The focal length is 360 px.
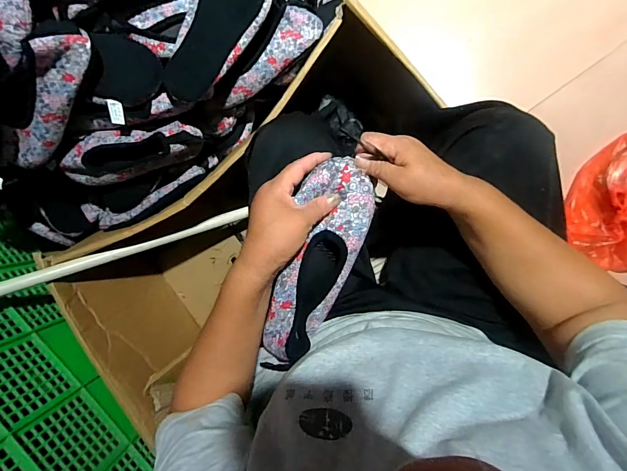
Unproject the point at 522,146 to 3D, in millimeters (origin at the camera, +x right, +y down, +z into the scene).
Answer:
(241, -103, 415)

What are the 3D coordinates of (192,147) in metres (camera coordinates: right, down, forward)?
(-0.199, -0.145, 0.593)

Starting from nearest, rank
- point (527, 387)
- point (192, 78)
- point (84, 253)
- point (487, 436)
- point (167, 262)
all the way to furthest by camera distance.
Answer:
point (487, 436), point (527, 387), point (192, 78), point (84, 253), point (167, 262)

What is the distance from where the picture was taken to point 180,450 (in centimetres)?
32.1

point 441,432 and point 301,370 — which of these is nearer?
point 441,432

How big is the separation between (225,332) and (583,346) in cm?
35.3

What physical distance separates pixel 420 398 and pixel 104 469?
23.63 inches

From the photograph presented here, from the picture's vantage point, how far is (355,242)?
409 millimetres

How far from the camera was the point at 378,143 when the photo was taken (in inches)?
15.17

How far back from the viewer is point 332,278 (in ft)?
1.393

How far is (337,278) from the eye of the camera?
1.402ft

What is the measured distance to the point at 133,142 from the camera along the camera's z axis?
579 millimetres

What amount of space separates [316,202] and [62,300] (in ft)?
1.846

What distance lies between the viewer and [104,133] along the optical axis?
592 millimetres

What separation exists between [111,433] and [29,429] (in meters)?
0.134

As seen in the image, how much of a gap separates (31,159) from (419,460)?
0.661m

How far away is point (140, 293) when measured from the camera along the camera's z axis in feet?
2.808

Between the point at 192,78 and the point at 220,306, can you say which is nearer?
the point at 220,306

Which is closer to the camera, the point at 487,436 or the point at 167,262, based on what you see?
the point at 487,436

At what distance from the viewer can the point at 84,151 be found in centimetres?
58.1

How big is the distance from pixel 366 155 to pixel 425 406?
0.252 meters

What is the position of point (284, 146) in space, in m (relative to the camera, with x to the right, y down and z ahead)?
(-0.037, -0.117, 0.470)

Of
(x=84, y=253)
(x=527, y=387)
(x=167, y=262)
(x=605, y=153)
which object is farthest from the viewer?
(x=167, y=262)
